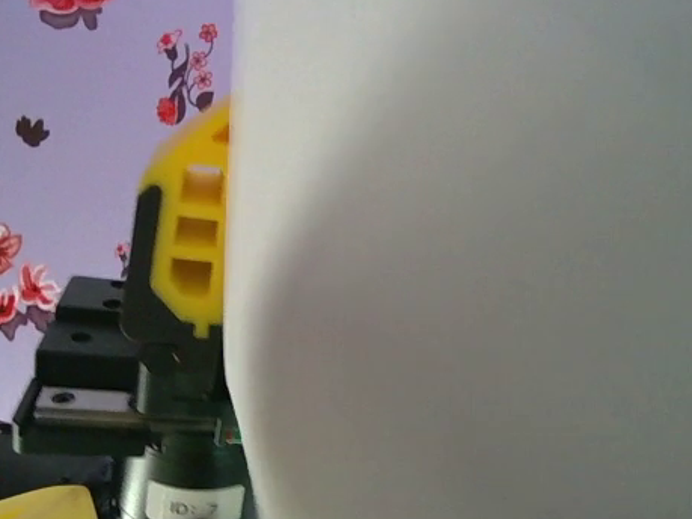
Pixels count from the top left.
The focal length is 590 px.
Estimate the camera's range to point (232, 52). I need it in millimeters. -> ~634 mm.
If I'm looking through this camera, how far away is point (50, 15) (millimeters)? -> ~662 mm.
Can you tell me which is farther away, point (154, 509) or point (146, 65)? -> Point (146, 65).
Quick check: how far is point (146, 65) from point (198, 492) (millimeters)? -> ~577 mm.
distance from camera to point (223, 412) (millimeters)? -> ~158 mm.
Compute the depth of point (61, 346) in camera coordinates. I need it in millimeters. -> ~170 mm.
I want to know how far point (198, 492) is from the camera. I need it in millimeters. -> ~170 mm.
